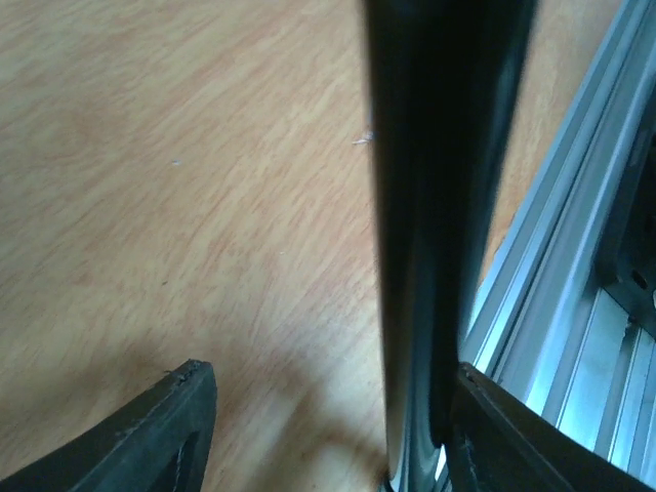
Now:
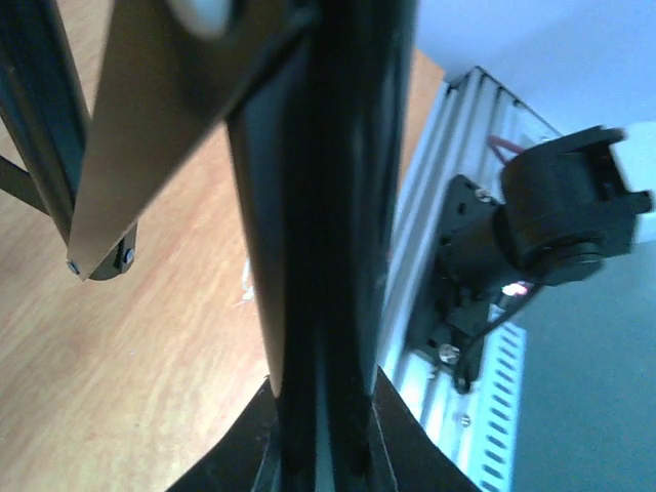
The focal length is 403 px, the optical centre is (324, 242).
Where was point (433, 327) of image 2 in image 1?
[641, 259]
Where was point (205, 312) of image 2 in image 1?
[303, 137]
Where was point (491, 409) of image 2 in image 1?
out of view
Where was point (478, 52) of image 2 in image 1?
out of view
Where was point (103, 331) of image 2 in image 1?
[133, 115]
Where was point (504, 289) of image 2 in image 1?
out of view
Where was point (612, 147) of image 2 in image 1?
out of view
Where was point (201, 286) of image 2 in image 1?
[301, 98]
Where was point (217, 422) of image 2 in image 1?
[300, 315]
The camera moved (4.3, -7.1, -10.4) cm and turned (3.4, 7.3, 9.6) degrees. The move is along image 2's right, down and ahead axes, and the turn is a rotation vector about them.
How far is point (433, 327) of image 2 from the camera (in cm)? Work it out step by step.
Match in image 1: (641, 259)
Lens distortion: small
With the camera's turn undone = (641, 259) rotated by (-3.4, -7.3, -9.6) degrees = (566, 236)
Parallax in x = 566 - 433 = 133 px
Pixels from centre = 566 - 324 = 242 px
Depth = (focal length × move right - pixels from centre × move ahead) / parallax = (403 × 4.3 - 242 × (-10.4)) / 133 = (1732.9 - (-2516.8)) / 133 = 4249.7 / 133 = 32.0 cm
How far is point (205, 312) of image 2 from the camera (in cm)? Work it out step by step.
Match in image 1: (303, 137)
Lens distortion: small
With the camera's turn undone = (303, 137) rotated by (-3.4, -7.3, -9.6) degrees = (236, 170)
Parallax in y = 170 - 312 = -142 px
Pixels from centre = 170 - 242 = -72 px
Depth = (focal length × move down - pixels from centre × move ahead) / parallax = (403 × (-7.1) - (-72) × (-10.4)) / (-142) = (-2861.3 - 748.8) / (-142) = -3610.1 / (-142) = 25.4 cm
